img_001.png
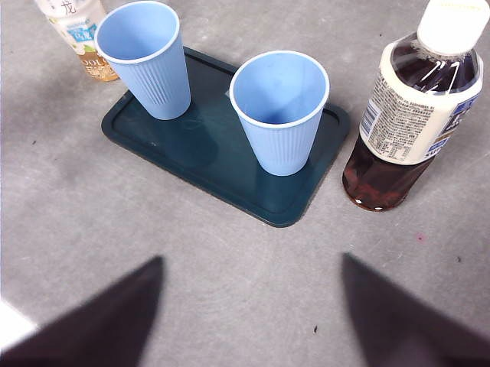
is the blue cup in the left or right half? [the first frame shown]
Left.
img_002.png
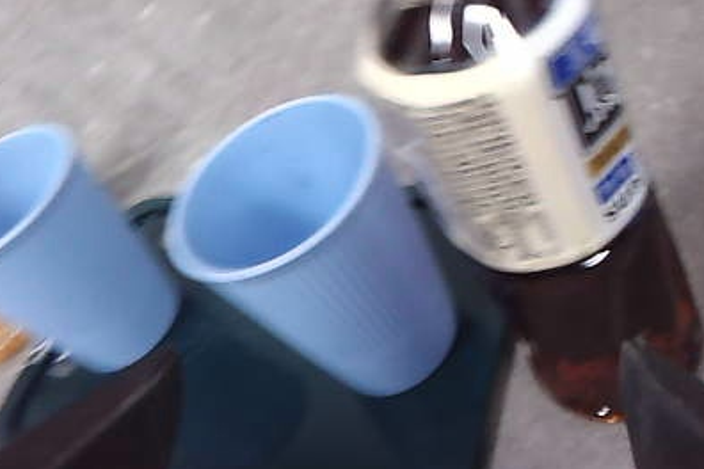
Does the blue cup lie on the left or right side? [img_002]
Left.
